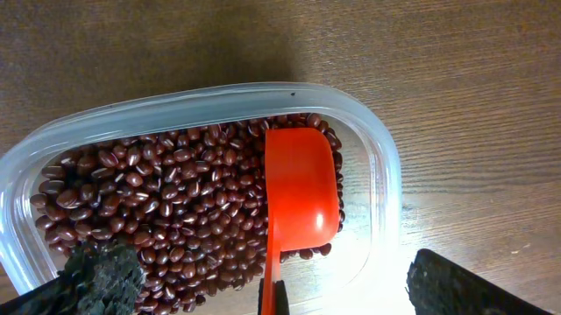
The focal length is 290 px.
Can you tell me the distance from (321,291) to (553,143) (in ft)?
0.692

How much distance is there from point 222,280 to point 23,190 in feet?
0.313

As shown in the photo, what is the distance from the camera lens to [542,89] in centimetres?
19.7

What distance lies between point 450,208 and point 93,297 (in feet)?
0.769

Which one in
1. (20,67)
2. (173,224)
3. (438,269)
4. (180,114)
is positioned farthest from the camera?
(20,67)

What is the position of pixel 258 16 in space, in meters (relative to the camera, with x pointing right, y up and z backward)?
(-0.011, 0.080, -0.161)

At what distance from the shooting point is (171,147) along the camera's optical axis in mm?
126

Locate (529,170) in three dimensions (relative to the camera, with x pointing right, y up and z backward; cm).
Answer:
(19.4, -1.0, -21.7)

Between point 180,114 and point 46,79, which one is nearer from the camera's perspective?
point 180,114

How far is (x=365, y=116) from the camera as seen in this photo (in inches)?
4.28

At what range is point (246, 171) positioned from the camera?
14.2cm

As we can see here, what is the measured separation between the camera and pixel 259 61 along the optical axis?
0.554 feet

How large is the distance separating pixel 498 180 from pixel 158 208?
241 millimetres

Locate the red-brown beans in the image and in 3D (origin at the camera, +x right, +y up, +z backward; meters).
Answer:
[158, 201], at (-0.054, -0.020, -0.128)

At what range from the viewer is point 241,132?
0.139 m

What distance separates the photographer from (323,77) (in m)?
0.176

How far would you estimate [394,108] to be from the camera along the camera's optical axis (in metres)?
0.188

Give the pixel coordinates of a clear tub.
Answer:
[377,175]

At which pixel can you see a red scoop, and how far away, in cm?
(299, 189), 12.3 cm

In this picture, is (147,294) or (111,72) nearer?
(147,294)
